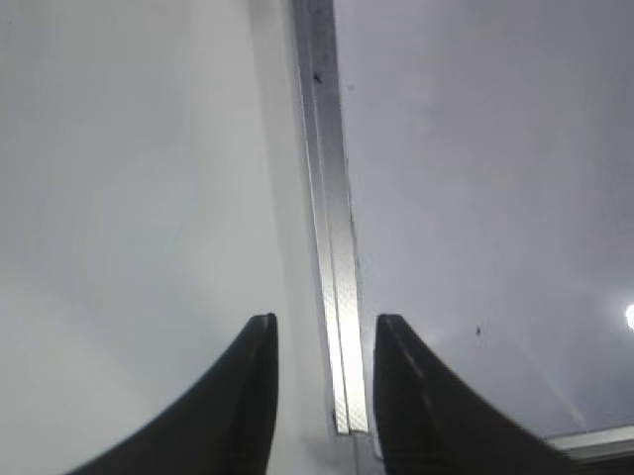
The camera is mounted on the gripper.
[request] The spot at pixel (463, 370) or the spot at pixel (463, 161): which one is nearer the camera?
[reply] spot at pixel (463, 161)
[request] The spot at pixel (269, 259) or the spot at pixel (129, 97): which one is nearer the camera?
[reply] spot at pixel (129, 97)
[request] Taking 44 cm as the threshold, is the spot at pixel (529, 57) beyond it from the camera?
[reply] No
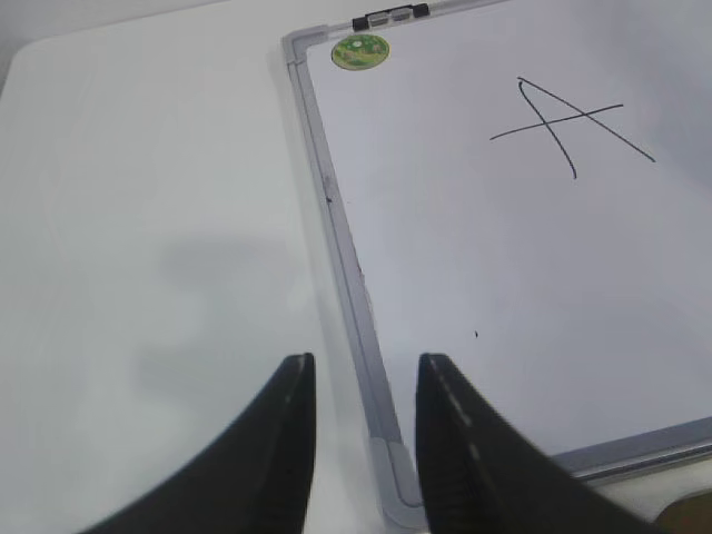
[request] The spot at pixel (701, 265) or the spot at pixel (168, 229): which one is nearer the camera?
[reply] spot at pixel (701, 265)
[request] Taking 80 cm as the threshold, is the spot at pixel (356, 274) beyond it from the camera?
[reply] No
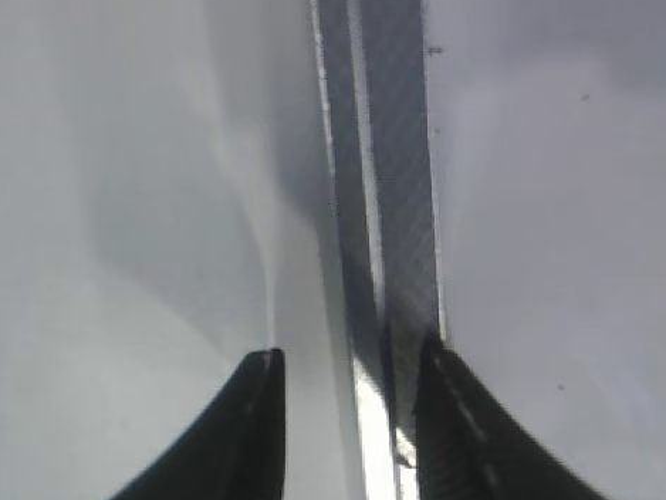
[request] The spot at pixel (280, 162) or the spot at pixel (484, 496): which one is nearer the camera?
[reply] spot at pixel (484, 496)
[request] Taking 33 cm as the threshold, is the spot at pixel (335, 220) beyond it from the camera?
[reply] No
